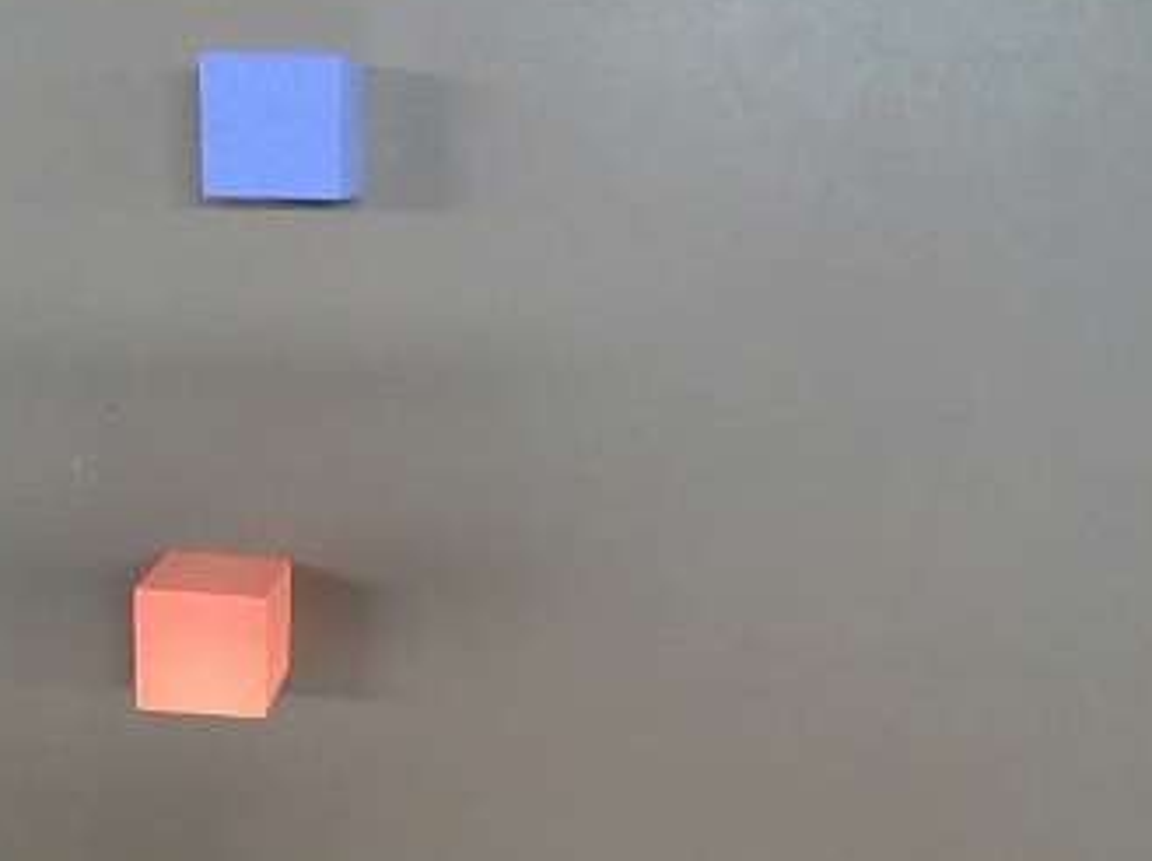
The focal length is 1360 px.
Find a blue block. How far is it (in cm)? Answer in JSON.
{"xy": [281, 113], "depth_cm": 56.7}
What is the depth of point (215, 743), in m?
0.703
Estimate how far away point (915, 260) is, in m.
0.628
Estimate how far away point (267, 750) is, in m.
0.703
